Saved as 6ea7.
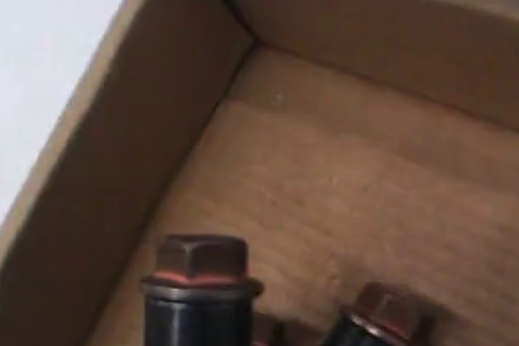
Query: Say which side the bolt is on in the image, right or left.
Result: Right.
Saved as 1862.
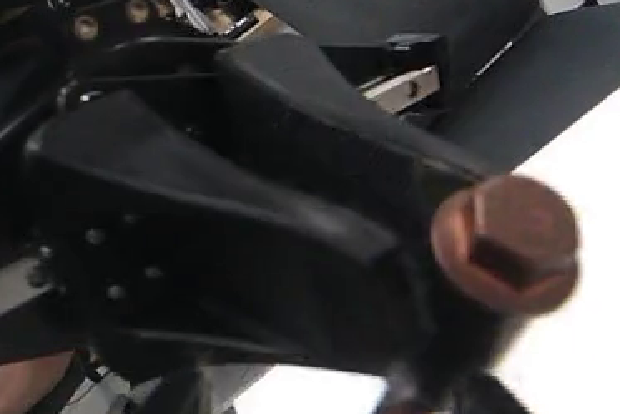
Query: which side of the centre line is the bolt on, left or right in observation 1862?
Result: Right.
